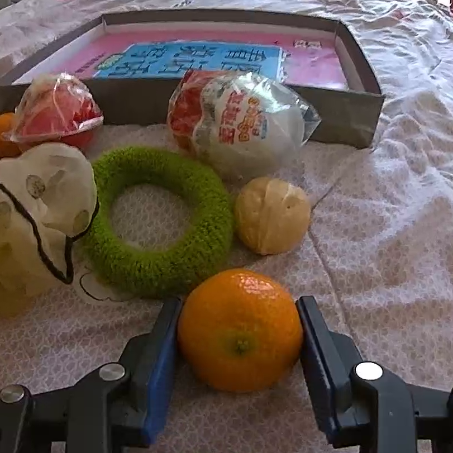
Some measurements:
Q: Would a ruler show the orange located at (240, 335) as wider than 6 cm?
A: no
Q: how far is it the strawberry-print bedspread located at (451, 232) to the orange located at (240, 335)
Measure in centimeters. Tell me briefly.
A: 12.9 cm
